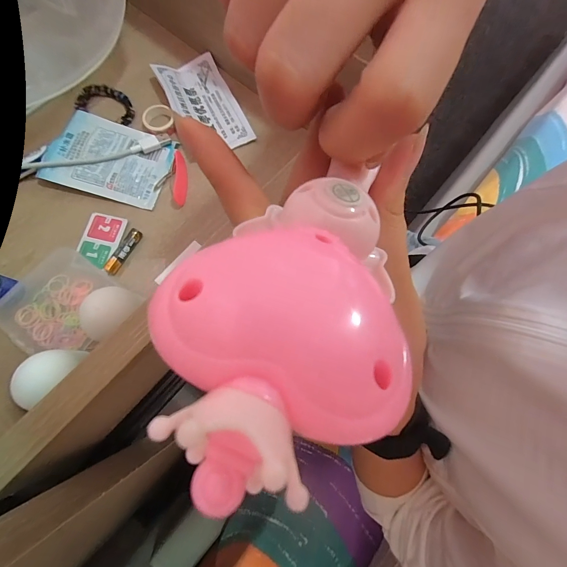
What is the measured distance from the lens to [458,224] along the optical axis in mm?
571

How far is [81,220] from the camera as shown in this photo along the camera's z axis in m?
0.266

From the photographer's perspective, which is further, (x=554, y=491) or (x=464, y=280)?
(x=464, y=280)

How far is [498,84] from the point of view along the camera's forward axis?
1.024m

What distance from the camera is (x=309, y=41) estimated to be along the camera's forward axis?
6.5 cm

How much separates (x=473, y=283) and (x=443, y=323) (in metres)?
0.037

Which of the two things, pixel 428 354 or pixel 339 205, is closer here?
pixel 339 205

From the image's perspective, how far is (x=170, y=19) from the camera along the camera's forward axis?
1.043 ft

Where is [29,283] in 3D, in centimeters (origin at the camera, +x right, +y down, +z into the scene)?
(-21.1, 0.0, 24.5)

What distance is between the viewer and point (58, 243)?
0.258 metres

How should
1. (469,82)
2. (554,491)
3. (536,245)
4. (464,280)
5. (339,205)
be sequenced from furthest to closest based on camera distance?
(469,82) → (464,280) → (536,245) → (554,491) → (339,205)

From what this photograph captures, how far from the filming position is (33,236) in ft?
0.851

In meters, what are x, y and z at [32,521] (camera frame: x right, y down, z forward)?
(-0.104, 0.099, 0.122)

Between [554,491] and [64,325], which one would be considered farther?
[64,325]

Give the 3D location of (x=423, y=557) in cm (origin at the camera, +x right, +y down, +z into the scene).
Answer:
(9.6, 18.8, 20.2)

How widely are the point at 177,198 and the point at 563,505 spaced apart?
1.021 ft

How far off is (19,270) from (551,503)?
1.230 feet

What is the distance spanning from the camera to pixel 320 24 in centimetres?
6.4

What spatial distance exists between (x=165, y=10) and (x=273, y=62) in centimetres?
36.4

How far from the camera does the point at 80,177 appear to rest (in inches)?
10.50

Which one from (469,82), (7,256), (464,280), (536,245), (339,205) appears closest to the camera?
(339,205)

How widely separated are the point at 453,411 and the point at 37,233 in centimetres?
35.3
